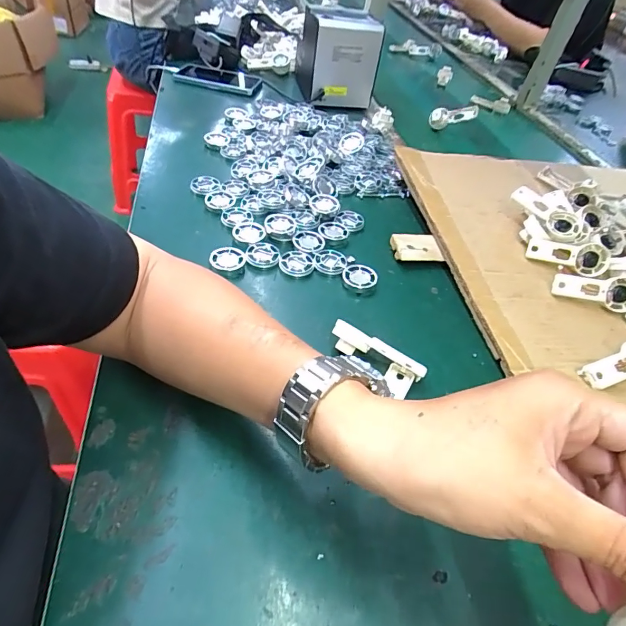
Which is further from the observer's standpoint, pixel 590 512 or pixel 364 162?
pixel 364 162

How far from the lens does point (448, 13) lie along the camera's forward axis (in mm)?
2012

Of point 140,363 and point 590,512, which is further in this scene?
point 140,363

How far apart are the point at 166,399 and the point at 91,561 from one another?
0.401ft

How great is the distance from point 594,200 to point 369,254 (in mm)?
339

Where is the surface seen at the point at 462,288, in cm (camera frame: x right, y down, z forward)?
(16.9, -2.8, 48.0)

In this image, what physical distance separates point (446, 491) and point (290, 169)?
530 mm

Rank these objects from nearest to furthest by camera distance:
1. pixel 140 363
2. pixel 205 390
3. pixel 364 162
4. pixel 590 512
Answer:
1. pixel 590 512
2. pixel 205 390
3. pixel 140 363
4. pixel 364 162

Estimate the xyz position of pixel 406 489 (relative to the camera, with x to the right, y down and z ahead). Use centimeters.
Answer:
(4.0, 7.5, 17.9)

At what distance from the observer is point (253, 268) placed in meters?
0.481

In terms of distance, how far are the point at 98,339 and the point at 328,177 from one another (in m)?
0.408

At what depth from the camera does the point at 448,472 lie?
0.172m

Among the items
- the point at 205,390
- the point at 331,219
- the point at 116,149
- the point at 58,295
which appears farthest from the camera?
the point at 116,149

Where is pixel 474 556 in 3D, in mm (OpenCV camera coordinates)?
(112, 168, 292)

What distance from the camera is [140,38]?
4.075ft

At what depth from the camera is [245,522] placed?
298 millimetres

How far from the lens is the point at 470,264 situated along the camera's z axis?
1.624ft

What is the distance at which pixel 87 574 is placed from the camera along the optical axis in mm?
263

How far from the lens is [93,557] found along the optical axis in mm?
269

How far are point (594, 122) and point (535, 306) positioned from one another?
876 millimetres

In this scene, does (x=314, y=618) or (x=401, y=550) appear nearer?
(x=314, y=618)

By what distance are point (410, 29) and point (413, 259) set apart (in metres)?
1.862

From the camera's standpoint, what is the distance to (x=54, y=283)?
0.250 meters
